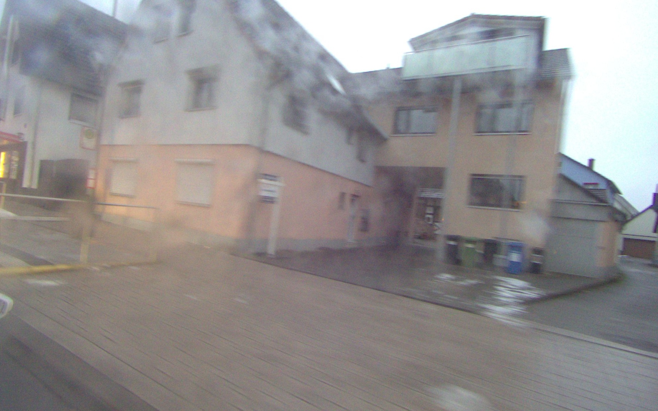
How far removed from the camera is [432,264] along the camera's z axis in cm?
1181

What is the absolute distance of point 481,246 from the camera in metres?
13.6

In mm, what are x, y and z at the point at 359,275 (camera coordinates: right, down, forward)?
(711, 1420, 8219)

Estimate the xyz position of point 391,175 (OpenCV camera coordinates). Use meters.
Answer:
(3.27, -2.00, 18.05)

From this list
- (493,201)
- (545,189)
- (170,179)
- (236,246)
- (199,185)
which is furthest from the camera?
(493,201)

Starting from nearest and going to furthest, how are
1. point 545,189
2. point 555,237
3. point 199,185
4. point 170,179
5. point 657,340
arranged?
point 657,340 → point 199,185 → point 170,179 → point 545,189 → point 555,237

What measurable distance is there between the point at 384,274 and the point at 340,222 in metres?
5.35

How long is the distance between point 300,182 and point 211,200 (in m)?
2.87

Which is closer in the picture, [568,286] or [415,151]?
[568,286]

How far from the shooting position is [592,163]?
1471 inches

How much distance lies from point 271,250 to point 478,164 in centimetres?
937

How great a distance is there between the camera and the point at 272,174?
9.85 m

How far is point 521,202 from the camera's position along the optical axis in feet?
43.2

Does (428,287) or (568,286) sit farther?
(568,286)

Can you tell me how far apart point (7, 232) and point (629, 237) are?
5776cm

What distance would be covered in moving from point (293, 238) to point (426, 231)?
68.2 feet

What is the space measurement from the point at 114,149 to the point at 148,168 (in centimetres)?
229

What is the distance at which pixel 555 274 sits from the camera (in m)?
12.4

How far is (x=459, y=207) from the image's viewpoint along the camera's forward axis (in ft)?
46.4

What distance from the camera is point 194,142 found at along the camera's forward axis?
1003cm

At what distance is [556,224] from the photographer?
13766 millimetres

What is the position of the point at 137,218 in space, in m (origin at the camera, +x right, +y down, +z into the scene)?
(-6.52, 0.11, 11.43)

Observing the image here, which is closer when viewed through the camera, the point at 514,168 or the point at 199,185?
the point at 199,185
